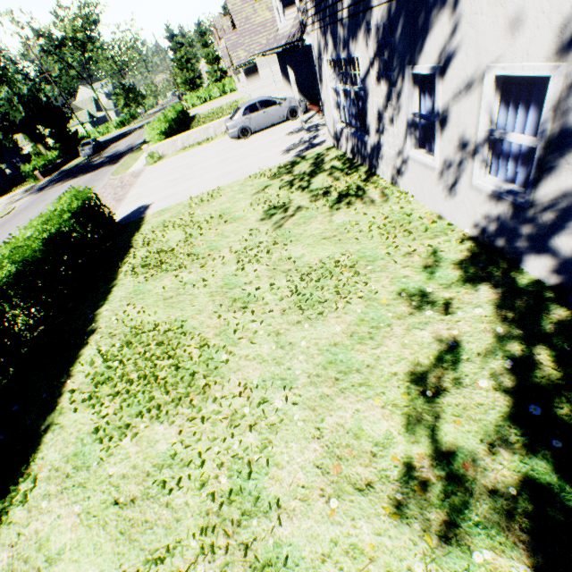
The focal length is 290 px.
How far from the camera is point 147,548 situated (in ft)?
10.1

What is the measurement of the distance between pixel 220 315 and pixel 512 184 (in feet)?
17.2

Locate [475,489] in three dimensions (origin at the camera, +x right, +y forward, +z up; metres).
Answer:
(1.77, 2.66, -1.89)

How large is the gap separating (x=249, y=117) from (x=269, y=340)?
15533 millimetres

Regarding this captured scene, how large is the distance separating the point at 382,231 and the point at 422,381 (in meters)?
3.47

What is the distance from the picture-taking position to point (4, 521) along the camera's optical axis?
375 centimetres

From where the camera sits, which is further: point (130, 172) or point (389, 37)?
point (130, 172)

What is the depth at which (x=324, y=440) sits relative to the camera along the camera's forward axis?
11.0 ft

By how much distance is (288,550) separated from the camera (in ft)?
8.98

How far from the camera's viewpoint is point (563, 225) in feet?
11.4

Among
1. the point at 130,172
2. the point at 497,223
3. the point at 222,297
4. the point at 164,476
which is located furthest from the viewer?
the point at 130,172

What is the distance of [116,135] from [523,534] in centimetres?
6671

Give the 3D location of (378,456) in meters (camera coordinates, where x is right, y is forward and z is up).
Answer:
(1.00, 3.09, -1.84)

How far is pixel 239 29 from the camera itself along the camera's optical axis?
75.4 feet

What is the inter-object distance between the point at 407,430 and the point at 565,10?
14.6 ft

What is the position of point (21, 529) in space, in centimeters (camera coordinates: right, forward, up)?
(-338, 365, -311)

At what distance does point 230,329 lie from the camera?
5250 millimetres

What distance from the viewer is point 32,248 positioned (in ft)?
23.5

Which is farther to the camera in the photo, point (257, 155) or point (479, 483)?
point (257, 155)

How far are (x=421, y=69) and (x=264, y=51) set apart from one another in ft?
51.1

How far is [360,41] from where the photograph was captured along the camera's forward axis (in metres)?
6.48

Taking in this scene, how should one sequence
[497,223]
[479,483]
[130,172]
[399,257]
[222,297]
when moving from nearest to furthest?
[479,483] → [497,223] → [399,257] → [222,297] → [130,172]

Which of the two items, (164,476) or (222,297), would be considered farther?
(222,297)
